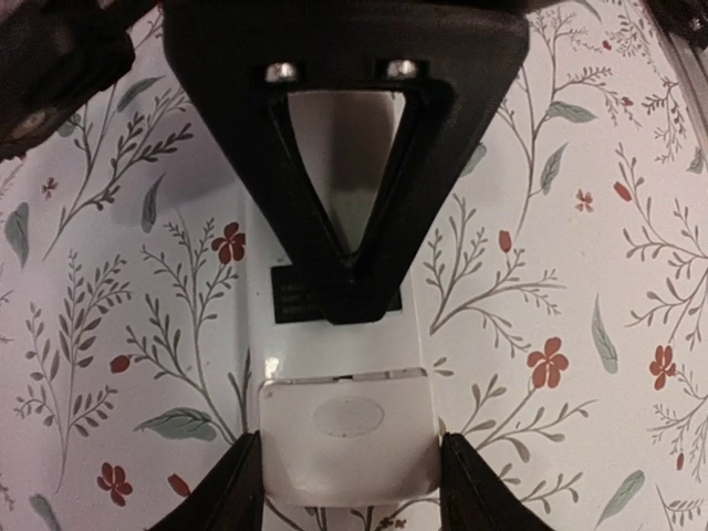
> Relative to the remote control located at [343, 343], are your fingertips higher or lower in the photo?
In the photo, the fingertips appear lower than the remote control located at [343, 343].
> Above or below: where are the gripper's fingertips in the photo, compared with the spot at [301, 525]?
The gripper's fingertips appear above the spot at [301, 525] in the photo.
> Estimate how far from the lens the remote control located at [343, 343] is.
The remote control located at [343, 343] sits 10.5 centimeters from the camera.
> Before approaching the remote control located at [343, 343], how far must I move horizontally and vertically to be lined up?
Aiming the tool tip at the remote control located at [343, 343] without moving forward requires 0.2 centimeters left and 2.1 centimeters up.
